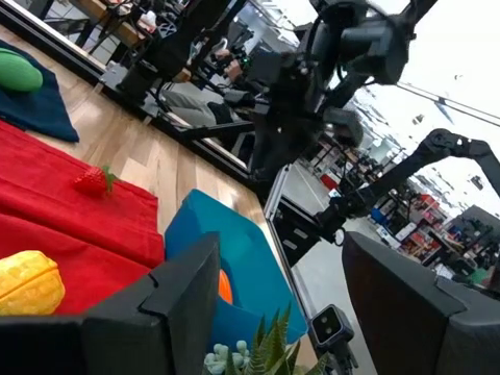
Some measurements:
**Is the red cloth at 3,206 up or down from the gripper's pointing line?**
down

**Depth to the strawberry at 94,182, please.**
0.385 m

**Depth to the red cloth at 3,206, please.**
0.284 m

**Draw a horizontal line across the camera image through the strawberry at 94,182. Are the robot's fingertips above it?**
no

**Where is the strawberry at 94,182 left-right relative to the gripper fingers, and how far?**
left 0.198 m

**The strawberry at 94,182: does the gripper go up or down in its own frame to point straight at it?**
down

